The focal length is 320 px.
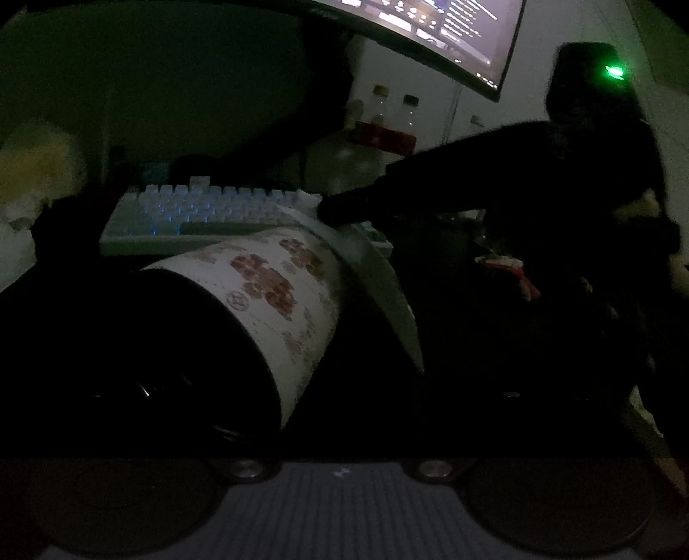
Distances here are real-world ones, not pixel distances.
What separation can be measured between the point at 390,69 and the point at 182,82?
390 millimetres

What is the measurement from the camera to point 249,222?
1.017 ft

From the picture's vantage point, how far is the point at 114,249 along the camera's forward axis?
0.24 metres

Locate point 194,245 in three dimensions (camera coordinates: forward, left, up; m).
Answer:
(0.271, 0.132, 0.039)

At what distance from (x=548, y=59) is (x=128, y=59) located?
1042mm

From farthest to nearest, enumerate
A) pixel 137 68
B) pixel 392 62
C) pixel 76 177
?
pixel 392 62 > pixel 137 68 > pixel 76 177

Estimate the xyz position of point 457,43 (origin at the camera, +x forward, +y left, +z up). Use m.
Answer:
(0.294, -0.154, 0.313)

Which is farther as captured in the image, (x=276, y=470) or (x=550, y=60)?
(x=550, y=60)

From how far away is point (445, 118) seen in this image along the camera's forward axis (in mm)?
617

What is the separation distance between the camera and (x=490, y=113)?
643mm

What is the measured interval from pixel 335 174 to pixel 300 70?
0.22 meters

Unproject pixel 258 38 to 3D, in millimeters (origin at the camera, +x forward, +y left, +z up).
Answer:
(398, 132, 418)

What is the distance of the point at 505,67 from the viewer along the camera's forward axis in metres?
0.33

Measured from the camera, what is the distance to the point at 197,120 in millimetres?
444

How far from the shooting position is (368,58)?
1.607 ft

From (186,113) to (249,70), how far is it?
12.8cm

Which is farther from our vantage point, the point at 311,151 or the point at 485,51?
the point at 311,151

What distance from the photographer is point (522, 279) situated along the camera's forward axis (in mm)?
343

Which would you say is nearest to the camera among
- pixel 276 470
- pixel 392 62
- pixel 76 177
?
pixel 276 470

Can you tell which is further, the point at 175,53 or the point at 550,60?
the point at 550,60

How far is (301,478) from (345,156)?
0.61 m

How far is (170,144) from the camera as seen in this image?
0.45 m

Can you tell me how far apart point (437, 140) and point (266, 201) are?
478mm
